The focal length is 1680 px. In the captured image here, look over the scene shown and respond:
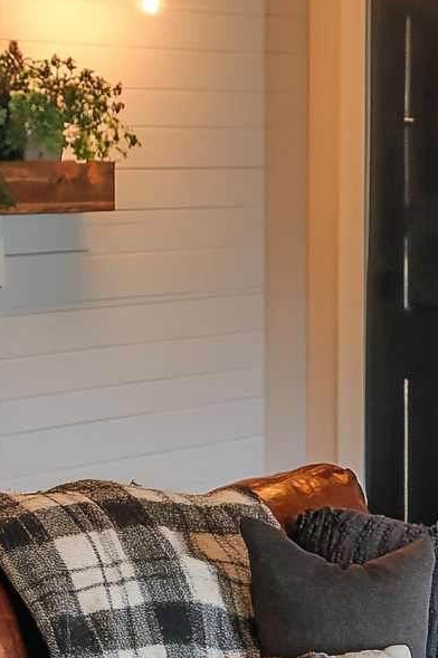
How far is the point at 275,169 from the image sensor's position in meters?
5.59

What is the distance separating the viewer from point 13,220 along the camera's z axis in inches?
184

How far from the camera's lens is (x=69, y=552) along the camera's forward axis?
2673mm

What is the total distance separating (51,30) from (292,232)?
1209mm

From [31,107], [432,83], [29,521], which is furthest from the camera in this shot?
[432,83]

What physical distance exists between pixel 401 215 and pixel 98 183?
3.98 ft

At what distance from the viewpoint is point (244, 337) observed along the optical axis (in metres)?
5.48

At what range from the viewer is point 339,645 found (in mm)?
2685

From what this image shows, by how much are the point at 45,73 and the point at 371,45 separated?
1374 millimetres

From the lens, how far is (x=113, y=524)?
9.09 ft

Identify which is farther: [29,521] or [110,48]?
[110,48]

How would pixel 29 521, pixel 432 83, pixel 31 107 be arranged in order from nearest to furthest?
pixel 29 521
pixel 31 107
pixel 432 83

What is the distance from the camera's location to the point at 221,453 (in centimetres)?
539

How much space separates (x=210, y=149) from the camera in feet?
17.5

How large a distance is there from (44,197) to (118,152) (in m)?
0.60

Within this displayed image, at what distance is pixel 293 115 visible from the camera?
560cm

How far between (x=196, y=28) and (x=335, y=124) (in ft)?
1.95

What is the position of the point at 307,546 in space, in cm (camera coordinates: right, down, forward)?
(16, 39, 302)

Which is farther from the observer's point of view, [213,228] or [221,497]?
[213,228]

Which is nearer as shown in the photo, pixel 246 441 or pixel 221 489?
pixel 221 489

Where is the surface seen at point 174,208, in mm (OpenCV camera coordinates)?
(-134, -368, 5225)

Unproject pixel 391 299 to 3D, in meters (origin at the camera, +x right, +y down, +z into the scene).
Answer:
(0.56, -0.09, 5.46)

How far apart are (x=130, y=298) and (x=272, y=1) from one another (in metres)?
1.15
